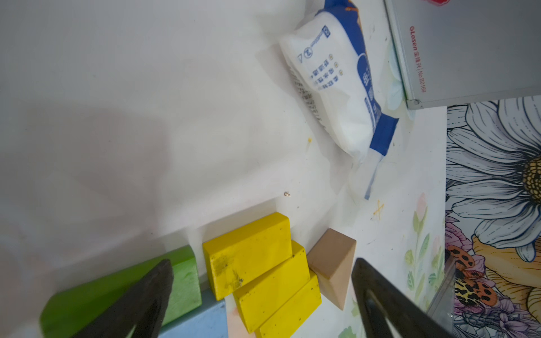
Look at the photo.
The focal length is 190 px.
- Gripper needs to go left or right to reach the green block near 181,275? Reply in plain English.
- The lateral correction needed for the green block near 181,275 is to the left.
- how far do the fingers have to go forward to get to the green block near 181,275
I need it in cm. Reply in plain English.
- Looking down the gripper's axis, the fingertips are behind the green block near 181,275 by 0.5 cm.
